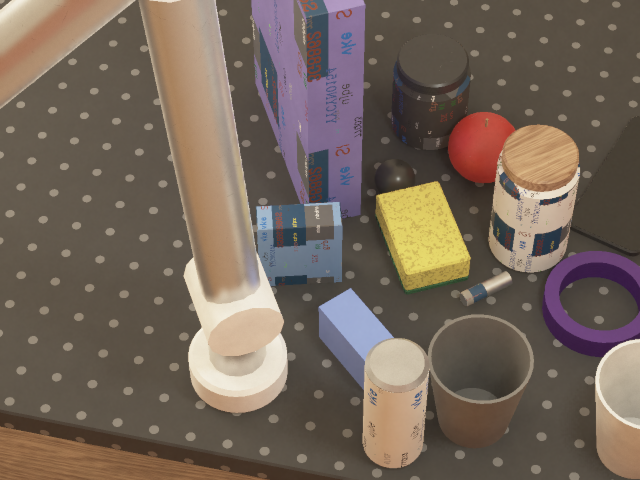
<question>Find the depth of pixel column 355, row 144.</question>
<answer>1.6 m</answer>
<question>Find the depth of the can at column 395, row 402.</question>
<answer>1.5 m</answer>
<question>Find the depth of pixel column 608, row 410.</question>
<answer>1.5 m</answer>
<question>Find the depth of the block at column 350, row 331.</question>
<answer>1.6 m</answer>
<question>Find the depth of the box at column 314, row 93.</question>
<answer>1.6 m</answer>
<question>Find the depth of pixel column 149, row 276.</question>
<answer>1.7 m</answer>
